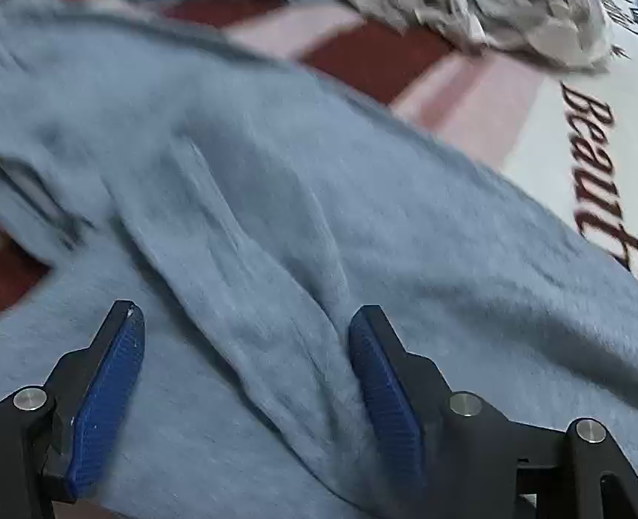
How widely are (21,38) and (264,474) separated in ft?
0.97

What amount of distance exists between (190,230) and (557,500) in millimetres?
125

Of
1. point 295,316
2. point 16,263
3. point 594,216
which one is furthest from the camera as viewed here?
point 594,216

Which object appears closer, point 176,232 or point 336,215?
point 176,232

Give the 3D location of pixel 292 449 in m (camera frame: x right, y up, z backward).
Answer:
(-0.005, -0.049, -0.112)

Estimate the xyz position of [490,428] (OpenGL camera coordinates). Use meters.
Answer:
(0.032, -0.031, -0.075)

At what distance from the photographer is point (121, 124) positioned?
0.17 meters

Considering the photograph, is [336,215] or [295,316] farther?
[336,215]

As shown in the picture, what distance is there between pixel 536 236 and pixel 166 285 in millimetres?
159

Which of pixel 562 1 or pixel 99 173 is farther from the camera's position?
pixel 562 1

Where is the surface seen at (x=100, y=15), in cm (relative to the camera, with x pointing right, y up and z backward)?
(-14.2, 16.1, -24.7)

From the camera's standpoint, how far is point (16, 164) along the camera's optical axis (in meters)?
0.14

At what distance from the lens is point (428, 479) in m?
0.07

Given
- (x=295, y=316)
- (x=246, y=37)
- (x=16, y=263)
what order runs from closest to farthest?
(x=295, y=316)
(x=16, y=263)
(x=246, y=37)

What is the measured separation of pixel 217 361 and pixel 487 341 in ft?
0.27

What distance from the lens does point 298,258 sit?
0.14m

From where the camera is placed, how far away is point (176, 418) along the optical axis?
0.361 feet

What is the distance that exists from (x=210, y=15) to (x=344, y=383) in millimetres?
304

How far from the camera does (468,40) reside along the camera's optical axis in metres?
0.31

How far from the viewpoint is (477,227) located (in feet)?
0.57

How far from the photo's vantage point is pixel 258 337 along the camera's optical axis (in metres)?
0.12

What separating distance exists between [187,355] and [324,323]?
0.04 meters

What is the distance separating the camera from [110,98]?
18.5 cm
